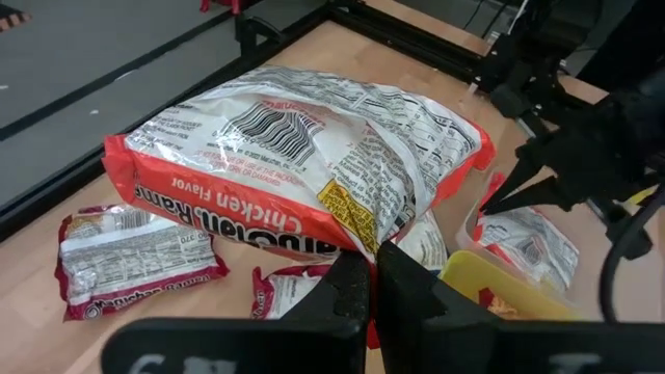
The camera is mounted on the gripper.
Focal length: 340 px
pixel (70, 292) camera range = 0.280 m
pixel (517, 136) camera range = 0.534 m
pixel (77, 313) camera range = 0.275 m
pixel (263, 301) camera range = 0.303 m
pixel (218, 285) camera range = 0.333 m
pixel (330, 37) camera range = 0.627 m
